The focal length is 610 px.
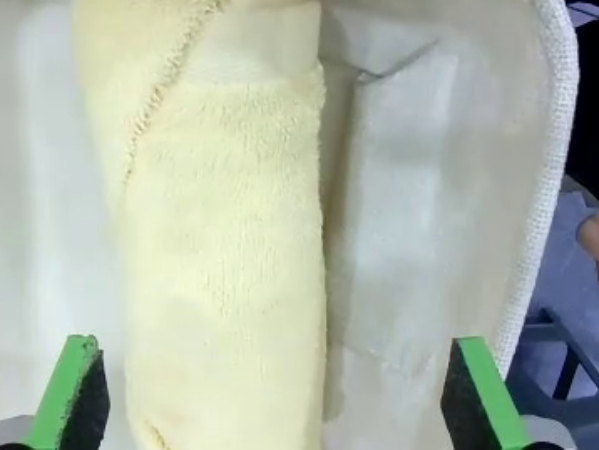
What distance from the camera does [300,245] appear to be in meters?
0.194

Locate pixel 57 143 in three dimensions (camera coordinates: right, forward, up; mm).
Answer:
(-98, 232, 33)

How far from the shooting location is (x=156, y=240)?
0.185 metres

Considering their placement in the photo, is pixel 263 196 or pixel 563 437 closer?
pixel 563 437

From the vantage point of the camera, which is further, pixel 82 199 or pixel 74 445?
pixel 82 199

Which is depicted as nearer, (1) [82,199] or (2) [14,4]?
(2) [14,4]

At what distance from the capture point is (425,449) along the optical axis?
0.206 metres

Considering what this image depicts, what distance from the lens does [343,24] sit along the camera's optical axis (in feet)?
0.722

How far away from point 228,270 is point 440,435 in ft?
0.309

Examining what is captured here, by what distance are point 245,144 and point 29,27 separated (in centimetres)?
11.2

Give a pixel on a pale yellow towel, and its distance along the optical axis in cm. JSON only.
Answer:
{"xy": [220, 228], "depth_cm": 18.2}

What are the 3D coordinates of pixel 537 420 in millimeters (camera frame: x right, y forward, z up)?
(48, 111, -39)

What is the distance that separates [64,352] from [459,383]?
9.1 centimetres

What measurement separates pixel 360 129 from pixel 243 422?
123 mm

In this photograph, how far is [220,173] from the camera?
17.6cm

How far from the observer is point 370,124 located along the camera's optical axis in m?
0.240

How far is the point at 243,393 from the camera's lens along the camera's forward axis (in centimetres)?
20.5

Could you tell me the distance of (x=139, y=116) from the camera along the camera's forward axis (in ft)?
0.560
